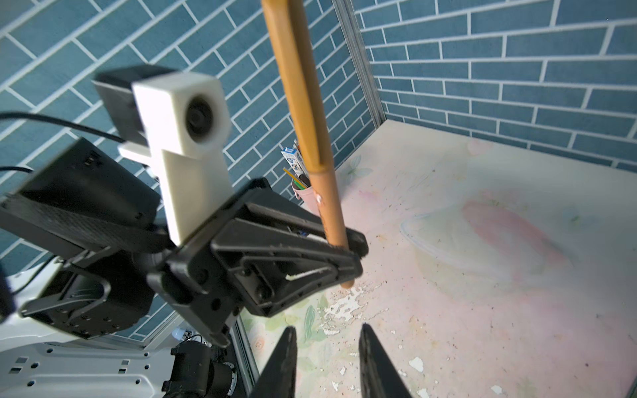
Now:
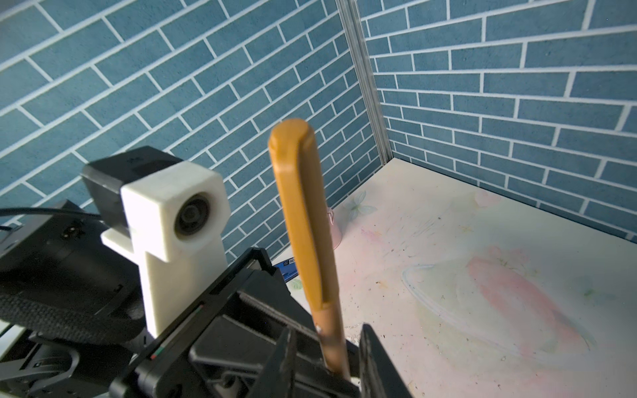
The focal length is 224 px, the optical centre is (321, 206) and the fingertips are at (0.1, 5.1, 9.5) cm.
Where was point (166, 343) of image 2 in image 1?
[188, 244]
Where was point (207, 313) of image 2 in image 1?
[221, 220]
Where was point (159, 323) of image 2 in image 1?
[180, 229]
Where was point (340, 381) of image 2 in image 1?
[341, 251]
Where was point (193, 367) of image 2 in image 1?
[215, 258]
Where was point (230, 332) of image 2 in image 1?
[244, 228]
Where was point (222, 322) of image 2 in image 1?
[235, 222]
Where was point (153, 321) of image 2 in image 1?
[175, 227]
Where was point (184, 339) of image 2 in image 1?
[204, 237]
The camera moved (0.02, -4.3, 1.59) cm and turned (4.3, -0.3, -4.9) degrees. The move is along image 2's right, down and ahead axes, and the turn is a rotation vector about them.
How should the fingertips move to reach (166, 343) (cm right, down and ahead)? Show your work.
Same point in image 1: (188, 244)
Lens distortion: small
Without the rotation = (188, 244) rotated by (-4.3, 0.3, 4.9) degrees = (184, 250)
Disparity in y = 250 − 343 = -93 px
Pixels from centre = 250 − 206 = 44 px
Depth = (focal length × move down − pixels from centre × move ahead) / disparity = (224 × (-4.3) − 44 × 1.59) / (-93) = (-963.2 − 69.96) / (-93) = -1033.16 / (-93) = 11.1 cm
Right of the camera ≈ -7.7 cm
Down from the camera ≈ 6.4 cm
From the fingertips = (right, down, depth) − fingertips = (-7.7, 6.4, 11.1) − (0.1, 5.1, 9.5) = (-7.8, 1.3, 1.6) cm
If I closed now, would that point be between the fingertips? no
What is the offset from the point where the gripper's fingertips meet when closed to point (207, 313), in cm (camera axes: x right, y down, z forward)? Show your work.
Same point in image 1: (221, 220)
Lens distortion: small
Without the rotation = (221, 220) rotated by (-4.3, 0.3, 4.9) degrees = (220, 228)
Disparity in y = 228 − 313 = -85 px
Pixels from centre = 228 − 206 = 22 px
Depth = (focal length × move down − pixels from centre × move ahead) / disparity = (224 × (-4.3) − 22 × 1.59) / (-85) = (-963.2 − 34.98) / (-85) = -998.18 / (-85) = 11.7 cm
Right of the camera ≈ -6.0 cm
Down from the camera ≈ 5.2 cm
From the fingertips = (right, down, depth) − fingertips = (-6.0, 5.2, 11.7) − (0.1, 5.1, 9.5) = (-6.1, 0.1, 2.2) cm
If I closed now, would that point be between the fingertips? no
